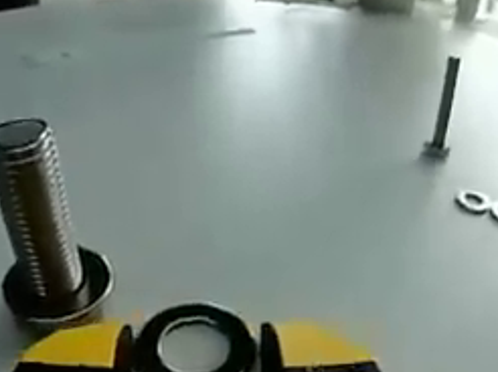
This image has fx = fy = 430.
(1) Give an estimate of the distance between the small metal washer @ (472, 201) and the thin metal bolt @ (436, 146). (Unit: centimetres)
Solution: 5.0 cm.
